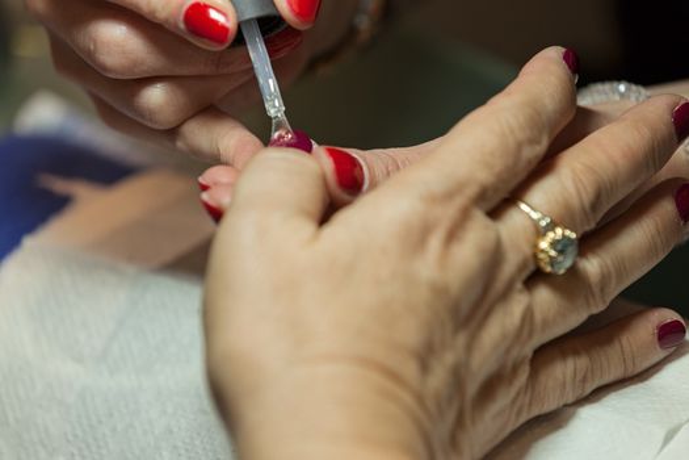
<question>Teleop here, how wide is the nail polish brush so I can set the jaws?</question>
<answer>About 0.005 m.</answer>
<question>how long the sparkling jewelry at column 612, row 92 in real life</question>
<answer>About 0.021 m.</answer>
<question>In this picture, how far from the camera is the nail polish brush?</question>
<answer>About 0.371 m.</answer>
